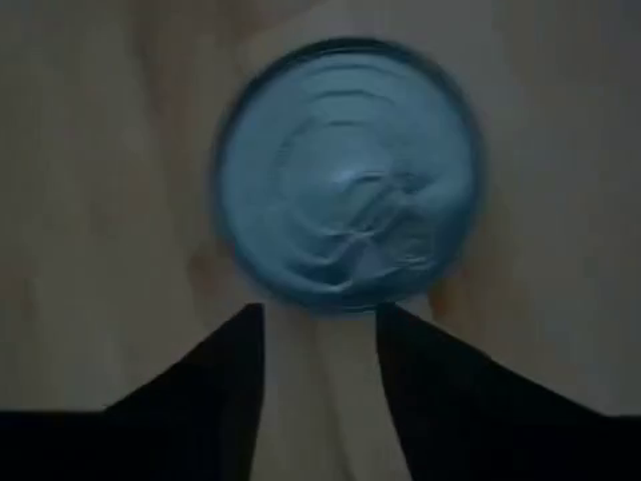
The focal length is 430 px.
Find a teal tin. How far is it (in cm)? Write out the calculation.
Pixel: (347, 174)
Endpoints: (347, 52), (347, 310)
Span in pixels = 310 − 52 = 258 px
True span ≈ 8.3 cm
Depth = focal length × true span ÷ span in pixels = 430 × 8.3 ÷ 258 = 13.8 cm
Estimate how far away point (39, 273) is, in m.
0.22
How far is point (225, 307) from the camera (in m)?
0.18
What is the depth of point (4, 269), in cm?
22.6
